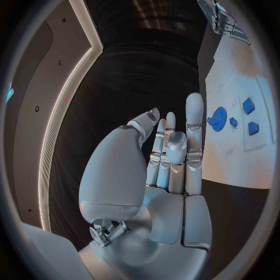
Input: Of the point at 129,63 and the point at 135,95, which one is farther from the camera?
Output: The point at 129,63
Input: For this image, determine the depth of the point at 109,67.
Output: 88.6 centimeters
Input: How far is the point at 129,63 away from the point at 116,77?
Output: 21.5 centimeters
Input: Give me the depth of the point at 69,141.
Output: 73.7 centimeters
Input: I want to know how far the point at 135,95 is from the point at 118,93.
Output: 19.4 centimeters
